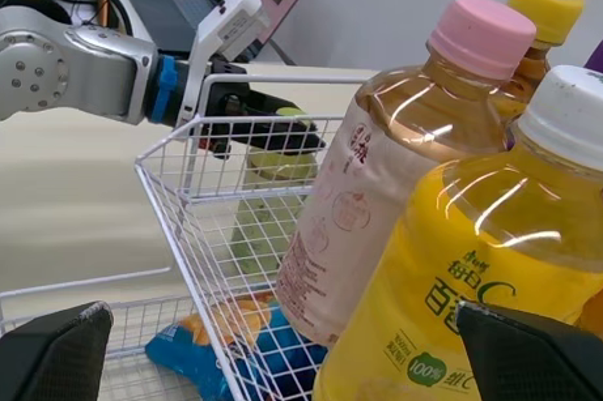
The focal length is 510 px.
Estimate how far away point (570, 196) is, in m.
0.14
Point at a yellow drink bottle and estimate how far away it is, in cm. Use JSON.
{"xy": [509, 229], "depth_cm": 14.2}
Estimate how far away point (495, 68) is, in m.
0.18
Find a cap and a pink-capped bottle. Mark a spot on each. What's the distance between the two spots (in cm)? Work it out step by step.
Cap: pixel (483, 35), depth ~ 17.3 cm
Pink-capped bottle: pixel (424, 116), depth ~ 19.1 cm
Offset in the image plane ~ 2.7 cm
Depth offset = 19.1 - 17.3 = 1.8 cm
Distance = sqrt(offset in the image plane**2 + depth offset**2) = sqrt(2.7**2 + 1.8**2) = 3.2 cm
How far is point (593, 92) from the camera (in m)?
0.12
